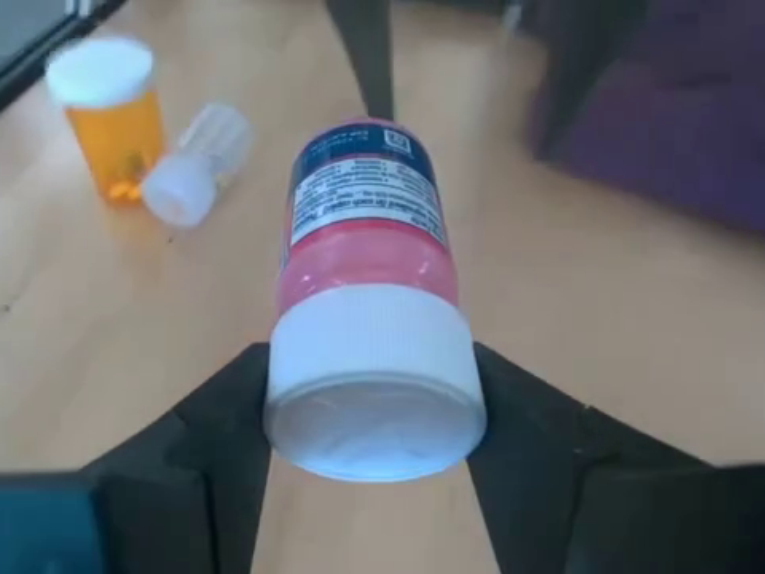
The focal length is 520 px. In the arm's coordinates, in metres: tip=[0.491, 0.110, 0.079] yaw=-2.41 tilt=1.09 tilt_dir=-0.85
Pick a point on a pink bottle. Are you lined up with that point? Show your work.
Pink bottle: pixel (364, 239)
Spot straight below the gripper: (365, 374)
Gap right in the image: about -0.002 m
Gap up in the image: about 0.014 m
Image right, in the arm's axes = (cos(yaw), sin(yaw)) = (cos(-2.41), sin(-2.41)) = (-0.744, -0.668)
Image up, in the arm's axes = (-sin(yaw), cos(yaw)) = (0.668, -0.744)
Move = gap right * image right + gap up * image up = -0.002 * (-0.744, -0.668) + 0.014 * (0.668, -0.744) = (0.011, -0.009) m
Goal = tip + move = (0.491, 0.110) + (0.011, -0.009) = (0.502, 0.101) m
Length of the move = sqrt(0.011^2 + (-0.009)^2) = 0.014 m
Lined up (within 0.02 m)? 0.014 < 0.02, so yes
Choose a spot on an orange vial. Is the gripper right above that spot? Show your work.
Orange vial: pixel (107, 117)
Spot straight below the gripper: (365, 374)
Gap right in the image: about -0.099 m
Gap up in the image: about 0.140 m
Image right, in the arm's axes = (cos(yaw), sin(yaw)) = (cos(-2.41), sin(-2.41)) = (-0.744, -0.668)
Image up, in the arm's axes = (-sin(yaw), cos(yaw)) = (0.668, -0.744)
Move = gap right * image right + gap up * image up = -0.099 * (-0.744, -0.668) + 0.140 * (0.668, -0.744) = (0.167, -0.038) m
Goal = tip + move = (0.491, 0.110) + (0.167, -0.038) = (0.658, 0.072) m
Length of the move = sqrt(0.167^2 + (-0.038)^2) = 0.171 m
Lined up (within 0.02 m)? 0.171 >= 0.02, so no
